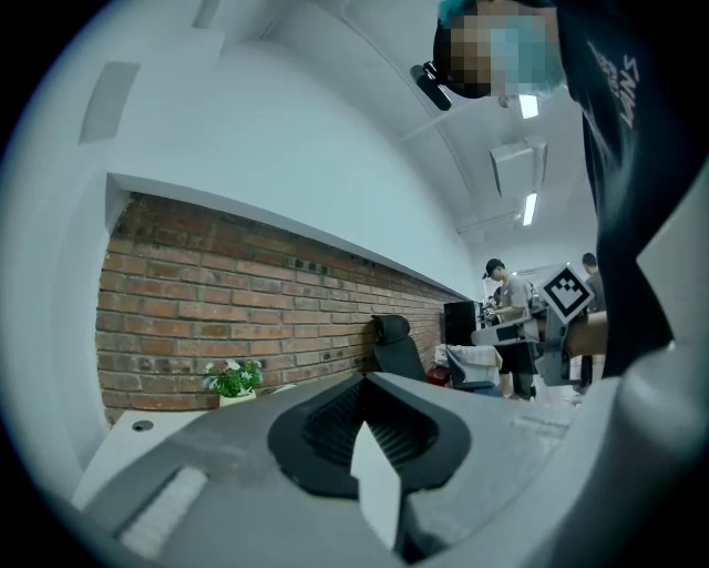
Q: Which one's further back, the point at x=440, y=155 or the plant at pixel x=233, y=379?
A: point at x=440, y=155
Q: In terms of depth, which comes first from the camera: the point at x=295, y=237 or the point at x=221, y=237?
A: point at x=221, y=237
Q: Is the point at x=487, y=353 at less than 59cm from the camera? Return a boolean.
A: False
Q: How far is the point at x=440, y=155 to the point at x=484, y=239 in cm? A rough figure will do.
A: 317
